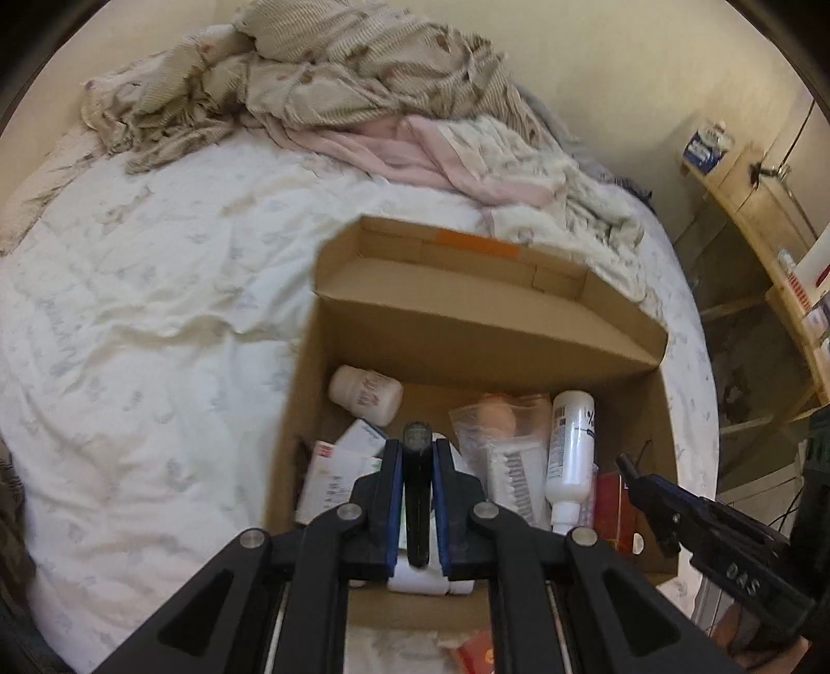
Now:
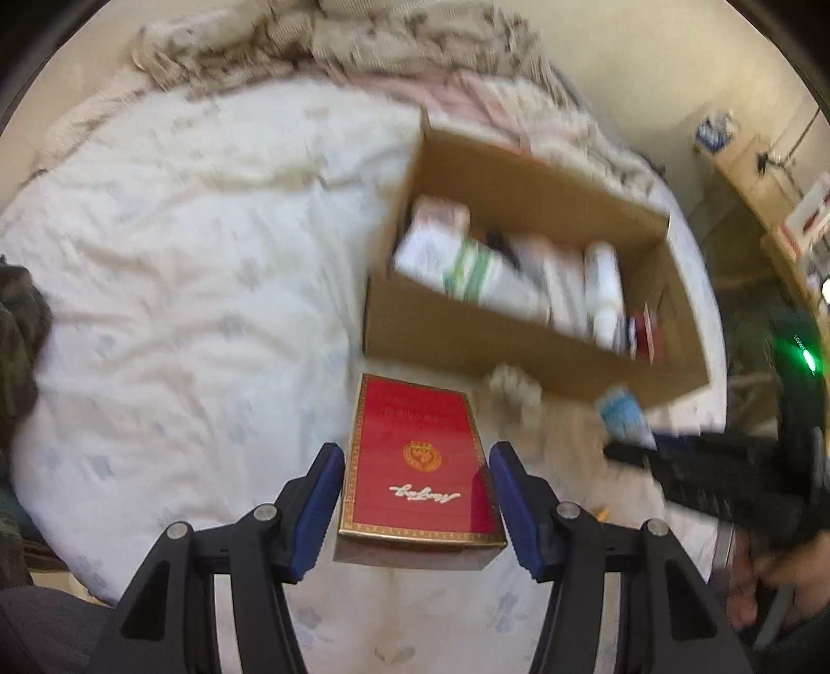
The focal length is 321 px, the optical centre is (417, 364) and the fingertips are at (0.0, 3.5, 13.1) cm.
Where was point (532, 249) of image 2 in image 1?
[481, 424]
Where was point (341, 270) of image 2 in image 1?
[256, 485]
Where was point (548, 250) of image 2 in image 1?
[502, 420]
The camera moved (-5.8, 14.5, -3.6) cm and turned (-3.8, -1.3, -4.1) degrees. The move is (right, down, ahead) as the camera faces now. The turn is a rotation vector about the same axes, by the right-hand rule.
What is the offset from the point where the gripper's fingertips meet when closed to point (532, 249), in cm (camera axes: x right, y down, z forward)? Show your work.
Same point in image 1: (481, 424)
Lens distortion: too large to triangulate
Depth by eye ≈ 28.3 cm
Right of the camera ≈ 11.2 cm
Down from the camera ≈ -11.2 cm
Offset = (right, down, depth) − fingertips = (11.2, -11.2, 28.3) − (0.0, 3.5, 13.1) = (11.2, -14.7, 15.2) cm
Between the fingers? no
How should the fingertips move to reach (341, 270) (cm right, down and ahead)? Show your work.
Same point in image 1: (256, 485)
Lens distortion: too large to triangulate
Depth by eye ≈ 25.0 cm
Right of the camera ≈ -6.3 cm
Down from the camera ≈ -7.7 cm
Offset = (right, down, depth) − fingertips = (-6.3, -7.7, 25.0) − (0.0, 3.5, 13.1) = (-6.3, -11.2, 11.9) cm
Between the fingers? no
